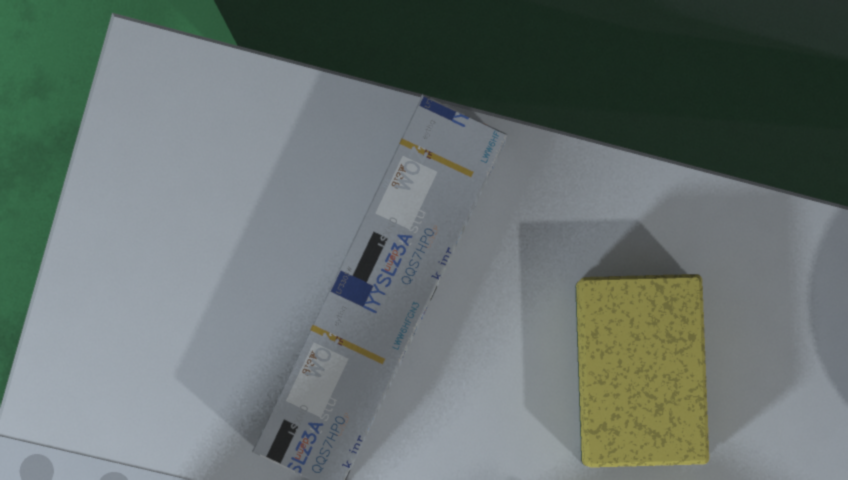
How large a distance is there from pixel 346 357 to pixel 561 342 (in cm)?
11.4

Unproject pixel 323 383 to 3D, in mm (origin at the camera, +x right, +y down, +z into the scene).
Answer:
(-49, 69, 994)

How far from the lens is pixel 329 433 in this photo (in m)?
0.992

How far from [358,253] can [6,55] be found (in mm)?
982

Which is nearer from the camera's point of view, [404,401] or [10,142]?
[404,401]

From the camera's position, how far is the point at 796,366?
1034mm

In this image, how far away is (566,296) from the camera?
1037 mm

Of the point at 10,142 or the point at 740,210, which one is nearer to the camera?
the point at 740,210

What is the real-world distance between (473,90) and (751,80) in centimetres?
34.2

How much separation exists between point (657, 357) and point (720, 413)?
0.054 meters

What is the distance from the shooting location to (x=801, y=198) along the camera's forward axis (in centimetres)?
104.1

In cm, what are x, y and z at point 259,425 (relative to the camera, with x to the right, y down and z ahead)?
(-8.2, 9.3, 103.2)

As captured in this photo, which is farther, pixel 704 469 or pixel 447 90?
pixel 447 90

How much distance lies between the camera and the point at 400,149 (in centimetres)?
100.4

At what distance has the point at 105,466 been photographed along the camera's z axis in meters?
1.030

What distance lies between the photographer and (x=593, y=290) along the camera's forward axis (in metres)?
1.006

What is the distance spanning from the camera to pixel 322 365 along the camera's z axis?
995mm
